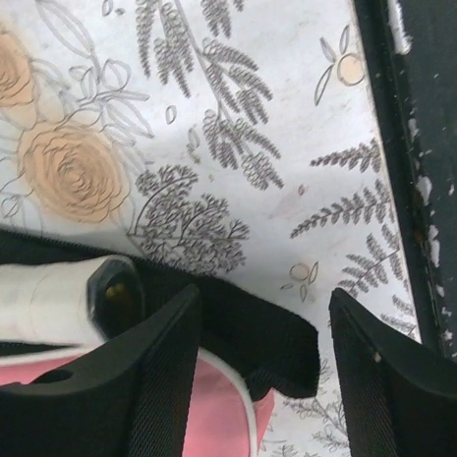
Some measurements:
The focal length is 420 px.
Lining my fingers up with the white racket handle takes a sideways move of 0.080 meters to the left.
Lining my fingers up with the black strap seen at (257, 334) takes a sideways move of 0.004 meters to the left.
